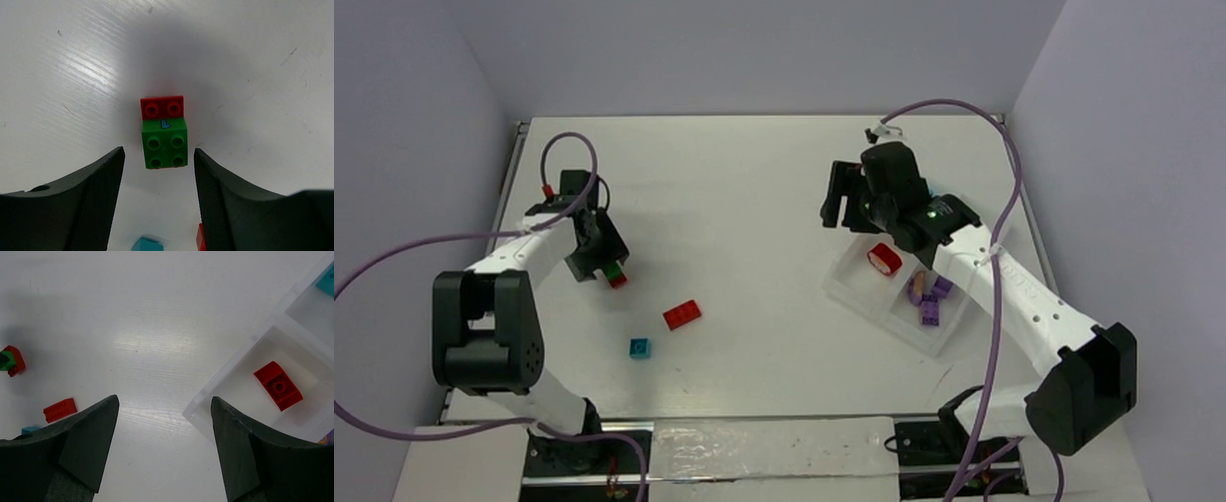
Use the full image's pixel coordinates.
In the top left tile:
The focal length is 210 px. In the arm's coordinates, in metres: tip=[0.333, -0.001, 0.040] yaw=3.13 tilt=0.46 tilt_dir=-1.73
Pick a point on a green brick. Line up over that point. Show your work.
Green brick: pixel (164, 142)
Spot straight below the gripper: (158, 150)
Gap right in the image ≈ 0.005 m
Gap up in the image ≈ 0.010 m
Image right, in the arm's axes = (cos(yaw), sin(yaw)) = (cos(3.13), sin(3.13)) = (-1.000, 0.012)
Image up, in the arm's axes = (-sin(yaw), cos(yaw)) = (-0.012, -1.000)
Move = gap right * image right + gap up * image up = 0.005 * (-1.000, 0.012) + 0.010 * (-0.012, -1.000) = (-0.005, -0.010) m
Target = tip + move = (0.333, -0.001) + (-0.005, -0.010) = (0.328, -0.011) m
Distance to move = sqrt((-0.005)^2 + (-0.010)^2) = 0.011 m
Lined up before the move (within 0.02 m)? 0.011 < 0.02, so yes
